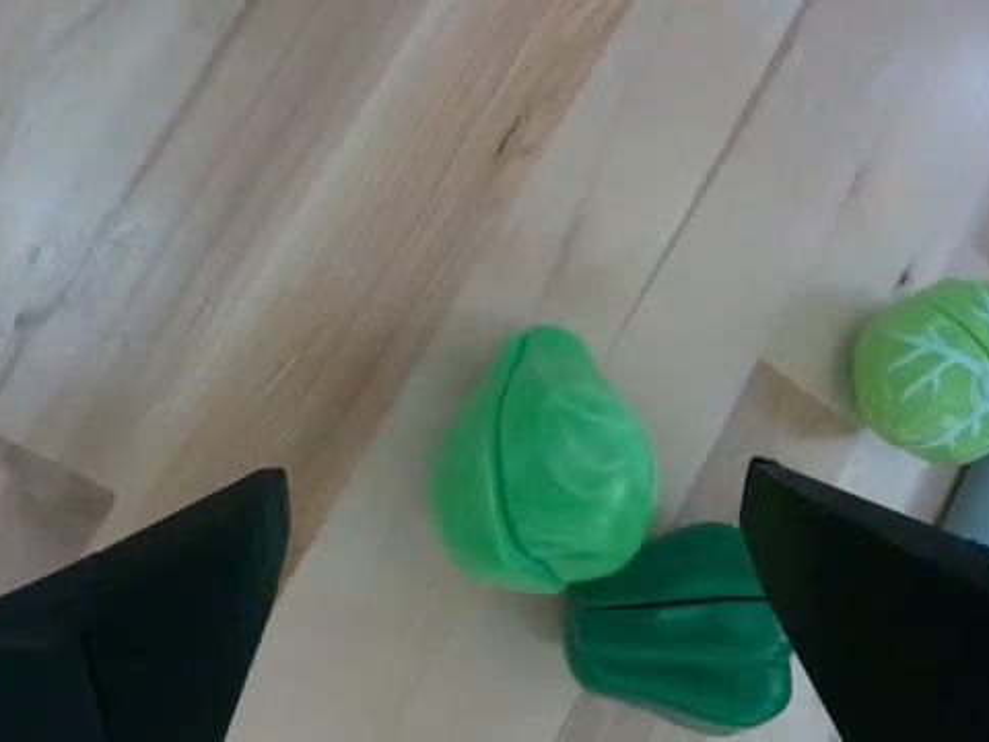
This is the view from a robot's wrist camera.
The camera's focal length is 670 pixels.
Rotate the picture 90 degrees clockwise: which edge, top or bottom, is the round light-green toy cabbage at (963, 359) now closer to?
Bottom
If this image had been mistakenly mirrored left-to-right, on which side of the round light-green toy cabbage would the light green pear-shaped toy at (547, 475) appear, left or right?
Right
